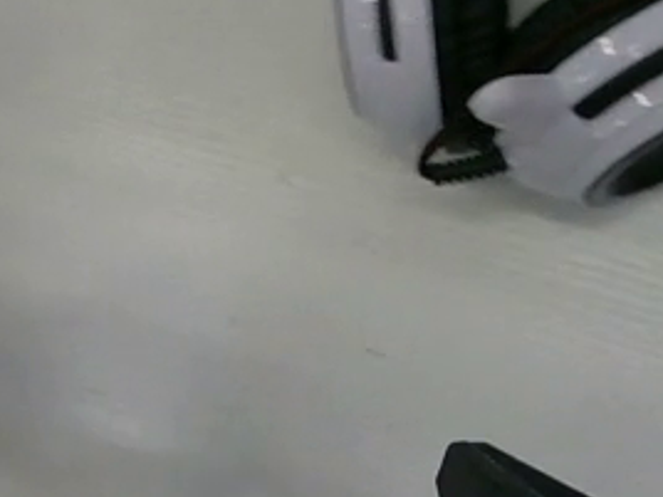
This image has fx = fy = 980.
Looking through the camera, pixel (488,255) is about 38.6 cm away.
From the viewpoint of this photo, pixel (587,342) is 37.4 cm away.
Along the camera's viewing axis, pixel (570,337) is 37.6 cm out.
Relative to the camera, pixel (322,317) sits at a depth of 40.0 cm.
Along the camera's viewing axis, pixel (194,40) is 42.5 cm out.
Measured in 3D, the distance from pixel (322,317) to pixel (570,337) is 9.4 cm.
